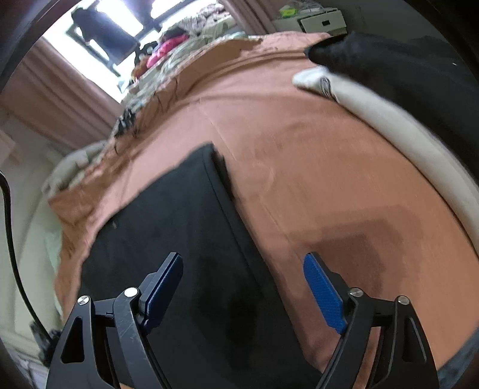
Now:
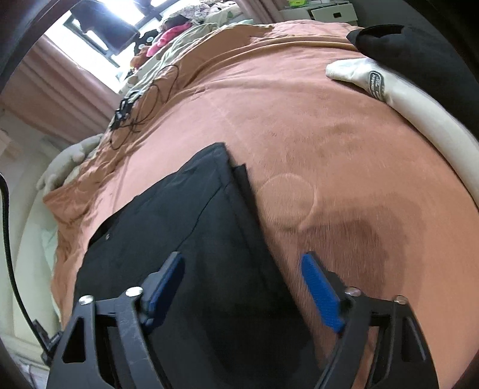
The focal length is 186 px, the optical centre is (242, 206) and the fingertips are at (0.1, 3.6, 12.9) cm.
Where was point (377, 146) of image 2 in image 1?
[324, 136]
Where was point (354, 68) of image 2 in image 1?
[311, 76]
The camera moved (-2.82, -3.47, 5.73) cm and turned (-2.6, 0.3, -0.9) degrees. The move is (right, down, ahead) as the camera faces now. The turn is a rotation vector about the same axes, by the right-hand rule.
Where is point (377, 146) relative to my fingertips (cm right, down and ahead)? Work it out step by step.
In image 1: (324, 136)
Lens distortion: too large to triangulate
Depth by eye ≈ 13.4 cm
Right of the camera ≈ 12.7 cm
Down from the camera ≈ -5.7 cm
Offset = (right, down, depth) - fingertips = (12.7, -5.7, 13.4) - (0.1, 3.6, 12.9) = (12.6, -9.3, 0.5) cm
Between the fingers? no
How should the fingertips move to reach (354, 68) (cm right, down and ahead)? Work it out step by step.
In image 1: (311, 76)
Lens distortion: too large to triangulate
Depth by eye ≈ 14.3 cm
Right of the camera ≈ 13.4 cm
Down from the camera ≈ -16.5 cm
Offset = (right, down, depth) - fingertips = (13.4, -16.5, 14.3) - (0.1, 3.6, 12.9) = (13.3, -20.1, 1.4) cm
Between the fingers? no
